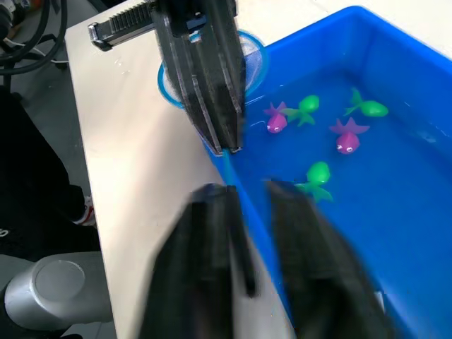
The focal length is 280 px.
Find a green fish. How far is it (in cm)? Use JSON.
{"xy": [372, 109], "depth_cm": 25.5}
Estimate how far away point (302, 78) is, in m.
0.291
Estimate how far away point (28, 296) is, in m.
0.314
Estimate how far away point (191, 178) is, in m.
0.281
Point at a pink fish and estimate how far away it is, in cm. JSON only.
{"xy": [347, 143], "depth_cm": 23.8}
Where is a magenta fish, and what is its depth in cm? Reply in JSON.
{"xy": [277, 123], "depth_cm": 26.5}
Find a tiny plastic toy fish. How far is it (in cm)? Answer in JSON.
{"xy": [318, 174], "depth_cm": 23.1}
